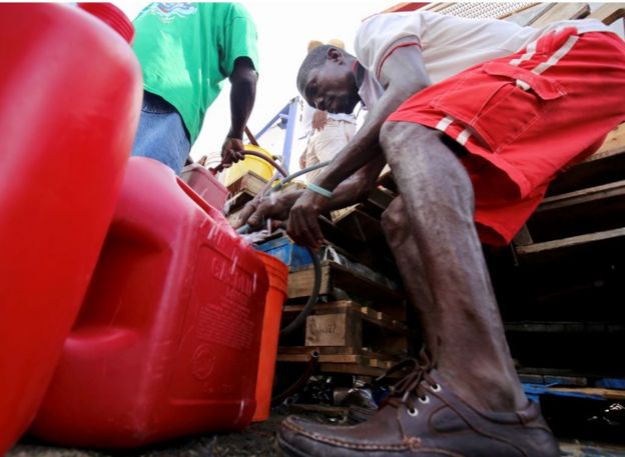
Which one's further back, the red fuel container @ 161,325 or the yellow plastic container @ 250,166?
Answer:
yellow plastic container
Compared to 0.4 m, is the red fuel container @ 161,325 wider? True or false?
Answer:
False
